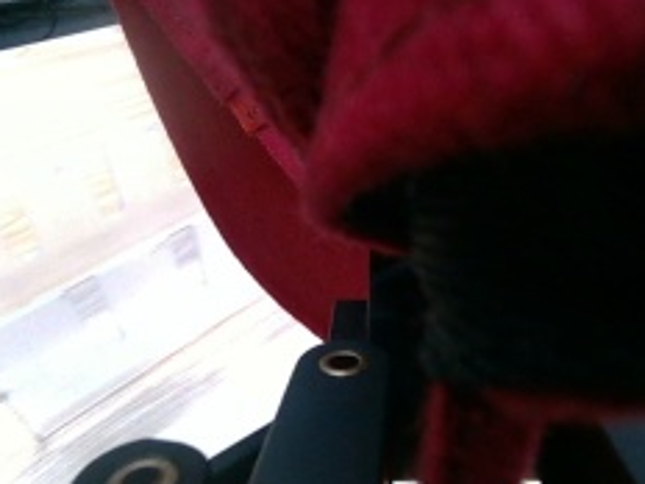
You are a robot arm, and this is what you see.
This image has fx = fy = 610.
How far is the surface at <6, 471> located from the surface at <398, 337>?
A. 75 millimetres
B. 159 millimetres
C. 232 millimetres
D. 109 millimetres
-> C
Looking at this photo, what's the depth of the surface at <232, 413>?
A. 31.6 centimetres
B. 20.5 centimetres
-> A
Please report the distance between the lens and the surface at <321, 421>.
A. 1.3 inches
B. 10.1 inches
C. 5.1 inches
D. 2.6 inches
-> D
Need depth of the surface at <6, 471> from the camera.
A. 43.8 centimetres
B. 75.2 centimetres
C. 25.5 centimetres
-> C
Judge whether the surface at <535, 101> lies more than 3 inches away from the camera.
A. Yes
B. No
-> B
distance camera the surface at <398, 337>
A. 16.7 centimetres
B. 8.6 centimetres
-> B
